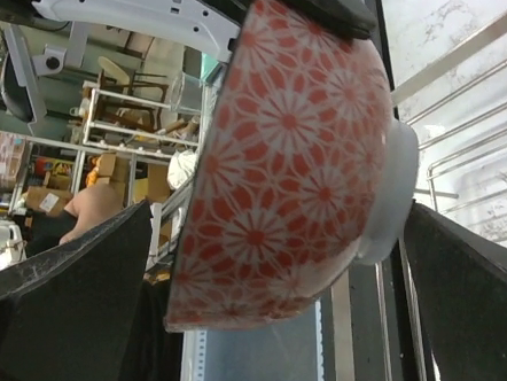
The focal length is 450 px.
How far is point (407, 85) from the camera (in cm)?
28.1
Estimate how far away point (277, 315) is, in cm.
11.3
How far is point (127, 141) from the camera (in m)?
4.00
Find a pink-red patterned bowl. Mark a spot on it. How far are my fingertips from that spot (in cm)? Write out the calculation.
Where the fingertips would meet: pixel (276, 214), depth ≈ 14.9 cm
Pink-red patterned bowl: pixel (290, 179), depth ≈ 9.5 cm
Forward = object depth − fingertip depth = 9.5 − 14.9 = -5.4 cm
Right of the fingertips ≈ 0.4 cm
Down from the fingertips ≈ -1.5 cm
Total distance = √(forward² + right² + down²) = √((-5.4)² + 0.4² + (-1.5)²) = 5.6 cm
